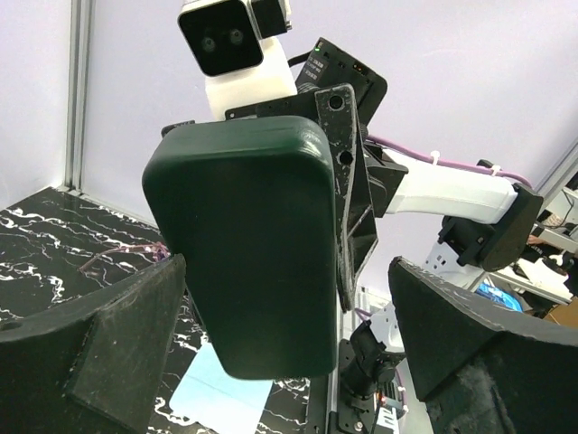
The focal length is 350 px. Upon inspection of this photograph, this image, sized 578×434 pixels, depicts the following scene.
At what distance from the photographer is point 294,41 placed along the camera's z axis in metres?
0.663

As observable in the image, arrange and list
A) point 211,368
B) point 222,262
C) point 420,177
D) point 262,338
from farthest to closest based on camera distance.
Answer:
point 211,368 > point 420,177 > point 262,338 > point 222,262

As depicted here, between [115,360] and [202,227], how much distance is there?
0.189 ft

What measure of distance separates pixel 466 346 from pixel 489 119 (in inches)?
28.93

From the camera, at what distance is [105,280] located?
2.197 ft

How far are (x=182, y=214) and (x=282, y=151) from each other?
4.6 cm

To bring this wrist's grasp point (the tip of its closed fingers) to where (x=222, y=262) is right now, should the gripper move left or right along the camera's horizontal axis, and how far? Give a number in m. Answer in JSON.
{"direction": "left", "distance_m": 0.027}

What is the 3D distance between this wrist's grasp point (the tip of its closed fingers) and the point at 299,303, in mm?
26

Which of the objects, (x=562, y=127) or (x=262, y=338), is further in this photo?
(x=562, y=127)

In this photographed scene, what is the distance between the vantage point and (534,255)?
4.247ft

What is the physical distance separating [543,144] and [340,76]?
0.630m

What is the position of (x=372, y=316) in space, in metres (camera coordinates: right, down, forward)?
(0.140, 0.165, 0.600)

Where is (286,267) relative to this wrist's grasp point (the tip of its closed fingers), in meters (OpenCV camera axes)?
(0.000, 0.001, 0.000)

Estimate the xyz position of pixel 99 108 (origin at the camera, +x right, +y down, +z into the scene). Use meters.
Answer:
(-0.444, -0.261, 0.813)

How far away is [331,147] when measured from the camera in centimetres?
20.0

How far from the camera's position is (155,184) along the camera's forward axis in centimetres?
12.5

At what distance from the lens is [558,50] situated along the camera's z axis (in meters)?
0.620

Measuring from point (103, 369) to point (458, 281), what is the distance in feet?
1.650

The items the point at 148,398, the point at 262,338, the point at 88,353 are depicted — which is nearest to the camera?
the point at 88,353

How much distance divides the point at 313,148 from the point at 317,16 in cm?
62.9

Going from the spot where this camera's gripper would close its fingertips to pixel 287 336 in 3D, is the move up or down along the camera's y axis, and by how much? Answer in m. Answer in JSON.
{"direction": "down", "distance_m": 0.041}

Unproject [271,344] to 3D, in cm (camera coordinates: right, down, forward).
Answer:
(-1.0, 6.5, 18.5)

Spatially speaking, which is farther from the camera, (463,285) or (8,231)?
(8,231)

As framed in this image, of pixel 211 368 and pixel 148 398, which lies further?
pixel 211 368

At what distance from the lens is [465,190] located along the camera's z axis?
0.401 meters

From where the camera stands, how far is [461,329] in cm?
8.9

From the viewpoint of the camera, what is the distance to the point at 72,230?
0.749 meters
